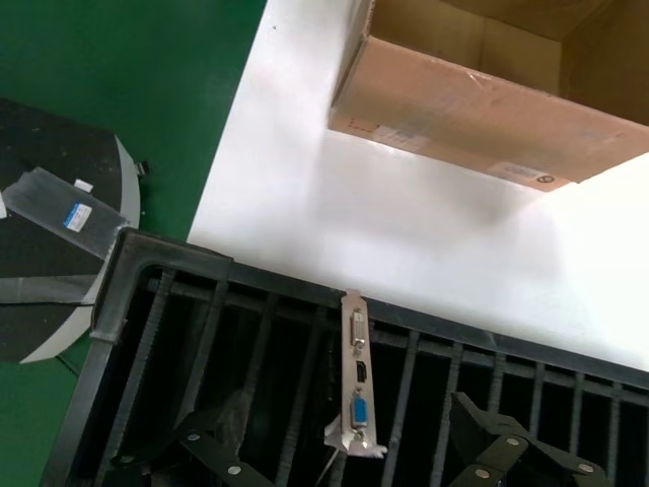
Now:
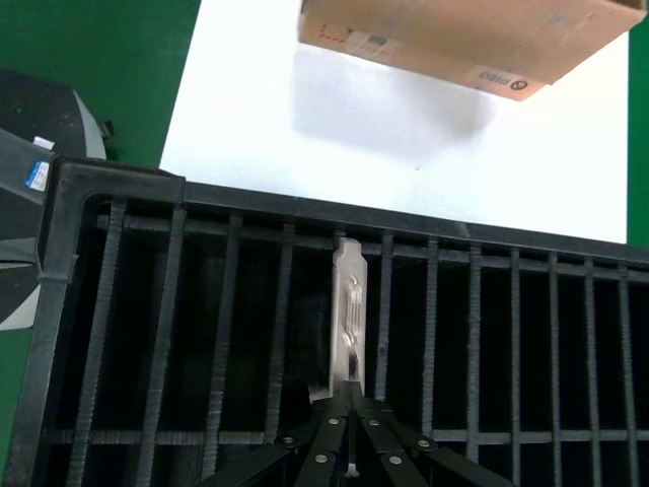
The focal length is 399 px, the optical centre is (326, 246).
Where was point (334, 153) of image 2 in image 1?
[354, 241]
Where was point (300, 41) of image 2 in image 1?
[329, 127]
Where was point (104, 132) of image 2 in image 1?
[140, 171]
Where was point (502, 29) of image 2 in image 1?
[529, 137]
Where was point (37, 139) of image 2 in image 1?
[77, 182]
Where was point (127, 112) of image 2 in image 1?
[163, 151]
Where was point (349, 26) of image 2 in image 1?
[377, 123]
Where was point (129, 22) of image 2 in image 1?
[173, 67]
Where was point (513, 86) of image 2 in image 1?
[540, 180]
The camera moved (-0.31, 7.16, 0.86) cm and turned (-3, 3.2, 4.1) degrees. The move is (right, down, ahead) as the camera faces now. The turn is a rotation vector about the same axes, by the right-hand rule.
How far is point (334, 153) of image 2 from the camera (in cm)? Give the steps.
In image 1: (354, 241)
Lens distortion: small
Without the rotation = (354, 241) rotated by (3, -3.2, -4.1) degrees = (331, 219)
Disparity in y = 219 - 153 = 66 px
Pixels from centre = 219 - 246 = -27 px
Depth = (focal length * move down - pixels from centre * move ahead) / disparity = (399 * 7.16 - (-27) * 0.86) / 66 = (2856.84 - (-23.22)) / 66 = 2880.06 / 66 = 43.6 cm
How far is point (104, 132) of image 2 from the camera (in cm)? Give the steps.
In image 1: (140, 171)
Lens distortion: small
Without the rotation = (140, 171) rotated by (3, -3.2, -4.1) degrees = (104, 162)
Disparity in y = 162 - 132 = 30 px
Pixels from centre = 162 - 246 = -84 px
Depth = (focal length * move down - pixels from centre * move ahead) / disparity = (399 * 7.16 - (-84) * 0.86) / 30 = (2856.84 - (-72.24)) / 30 = 2929.08 / 30 = 97.6 cm
